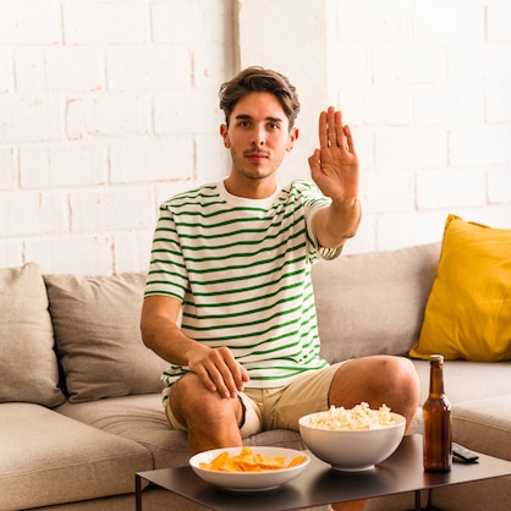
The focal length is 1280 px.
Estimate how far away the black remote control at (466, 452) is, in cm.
256.2
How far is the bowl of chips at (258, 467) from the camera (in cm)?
234.8
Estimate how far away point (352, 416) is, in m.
2.496
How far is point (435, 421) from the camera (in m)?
2.480
